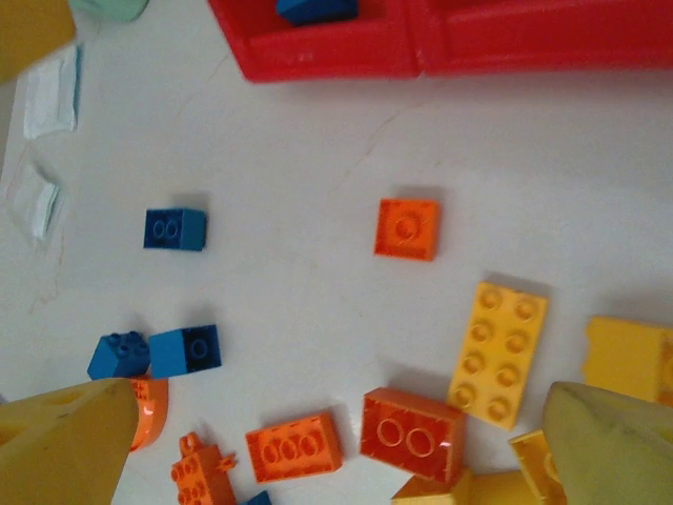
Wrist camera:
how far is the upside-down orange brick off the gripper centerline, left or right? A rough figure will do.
That's 0.04 m to the right.
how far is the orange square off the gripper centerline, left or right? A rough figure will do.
That's 0.04 m to the right.
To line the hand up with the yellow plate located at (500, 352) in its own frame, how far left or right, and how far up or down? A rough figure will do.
To line the gripper up with the yellow plate located at (500, 352) in its own frame, it should move 0.07 m to the right and 0.06 m down.
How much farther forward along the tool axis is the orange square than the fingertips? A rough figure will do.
Close to 0.14 m.
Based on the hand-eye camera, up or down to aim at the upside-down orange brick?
Shift down, then it points at the upside-down orange brick.
